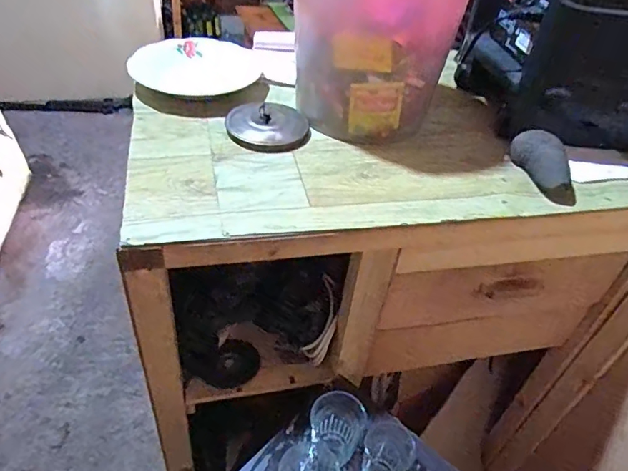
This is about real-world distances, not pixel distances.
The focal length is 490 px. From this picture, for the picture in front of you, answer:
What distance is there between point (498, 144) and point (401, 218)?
10.40 inches

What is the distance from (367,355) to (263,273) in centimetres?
22.2

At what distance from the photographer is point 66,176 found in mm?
2251

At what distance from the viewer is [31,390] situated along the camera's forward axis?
1509mm

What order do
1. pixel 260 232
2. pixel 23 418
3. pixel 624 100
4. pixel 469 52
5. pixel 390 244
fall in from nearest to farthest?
pixel 260 232, pixel 390 244, pixel 624 100, pixel 469 52, pixel 23 418

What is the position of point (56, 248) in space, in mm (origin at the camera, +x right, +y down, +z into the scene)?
(-1015, 49, 1932)

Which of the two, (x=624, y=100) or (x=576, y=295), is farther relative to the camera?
(x=576, y=295)

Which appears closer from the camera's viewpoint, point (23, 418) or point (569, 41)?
point (569, 41)

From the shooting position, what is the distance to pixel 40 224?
2.000 metres

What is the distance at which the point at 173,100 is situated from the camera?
0.770 metres

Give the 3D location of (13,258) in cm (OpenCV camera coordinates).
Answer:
(-117.7, 8.8, 192.1)

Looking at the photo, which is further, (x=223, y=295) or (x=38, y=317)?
(x=38, y=317)

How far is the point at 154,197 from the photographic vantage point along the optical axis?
1.963 feet

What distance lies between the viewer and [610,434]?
906mm

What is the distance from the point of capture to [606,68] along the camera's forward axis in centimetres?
69.8

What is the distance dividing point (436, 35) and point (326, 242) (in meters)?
0.326

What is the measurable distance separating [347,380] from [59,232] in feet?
5.355

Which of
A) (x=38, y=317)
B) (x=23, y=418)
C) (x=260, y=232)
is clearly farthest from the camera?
(x=38, y=317)

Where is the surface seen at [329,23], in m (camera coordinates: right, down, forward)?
(0.020, -0.281, 0.652)

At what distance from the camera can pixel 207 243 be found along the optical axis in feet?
1.830

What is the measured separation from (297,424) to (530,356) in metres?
0.627

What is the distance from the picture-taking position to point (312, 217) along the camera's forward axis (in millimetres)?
600

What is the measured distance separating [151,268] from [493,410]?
3.056 ft
